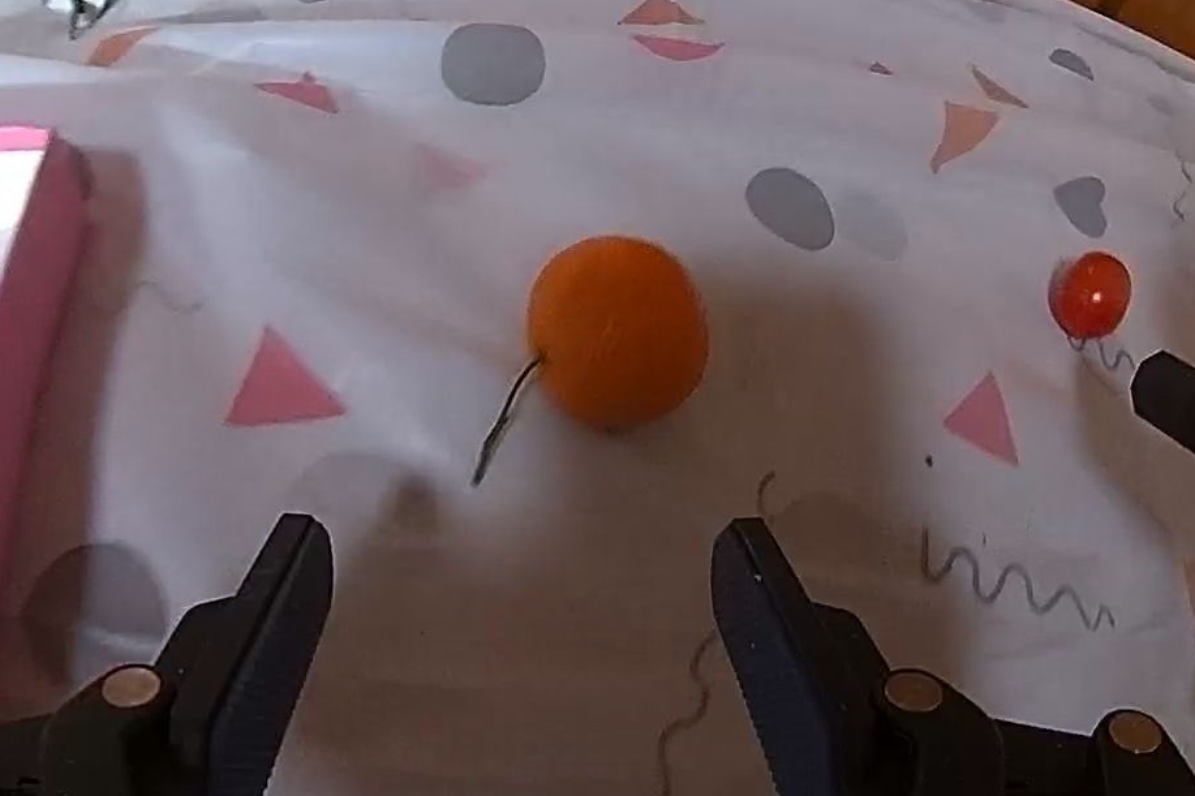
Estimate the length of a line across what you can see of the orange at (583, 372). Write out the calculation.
Real span ≈ 3.8 cm
Endpoints: (547, 263), (603, 433)
Apparent span = √((603 − 547)² + (433 − 263)²) = 179 px
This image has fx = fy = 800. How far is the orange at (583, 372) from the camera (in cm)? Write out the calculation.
Depth = focal length × real span / apparent span = 800 × 3.8 / 179 = 17.0 cm
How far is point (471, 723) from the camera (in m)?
0.132
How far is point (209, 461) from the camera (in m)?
0.155
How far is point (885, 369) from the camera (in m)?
0.204
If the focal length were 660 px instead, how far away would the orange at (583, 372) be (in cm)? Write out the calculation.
Depth = focal length × real span / apparent span = 660 × 3.8 / 179 = 14.0 cm
